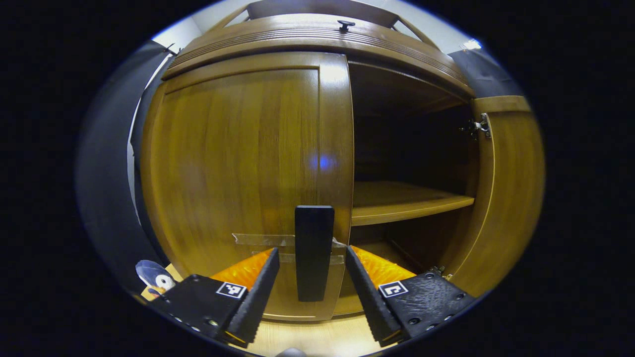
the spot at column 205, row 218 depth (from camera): 139 millimetres.
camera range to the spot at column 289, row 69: 126 millimetres.
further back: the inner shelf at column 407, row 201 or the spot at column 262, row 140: The inner shelf at column 407, row 201.
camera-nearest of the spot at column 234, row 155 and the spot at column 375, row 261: The spot at column 375, row 261.
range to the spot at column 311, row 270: 127 millimetres.
